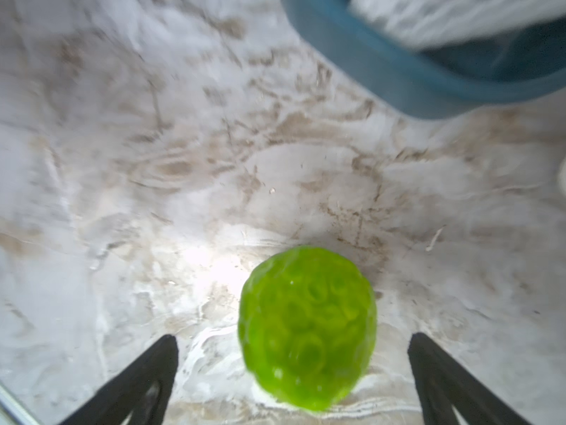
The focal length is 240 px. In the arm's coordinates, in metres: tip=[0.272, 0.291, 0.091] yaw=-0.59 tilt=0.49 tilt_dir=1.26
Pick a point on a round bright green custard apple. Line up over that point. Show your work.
Round bright green custard apple: pixel (307, 321)
Where the gripper would land: (296, 343)
Offset right in the picture ≈ 0.004 m
Offset up in the picture ≈ 0.009 m
Picture right, in the arm's axes = (cos(yaw), sin(yaw)) = (cos(-0.59), sin(-0.59)) = (0.831, -0.556)
Picture up, in the arm's axes = (-sin(yaw), cos(yaw)) = (0.556, 0.831)
Move = offset right × picture right + offset up × picture up = 0.004 × (0.831, -0.556) + 0.009 × (0.556, 0.831) = (0.008, 0.005) m
Goal = tip + move = (0.272, 0.291) + (0.008, 0.005) = (0.280, 0.296) m
Distance to move = √(0.008² + 0.005²) = 0.009 m
Lined up to begin with (within 0.02 m)? 0.009 < 0.02, so yes
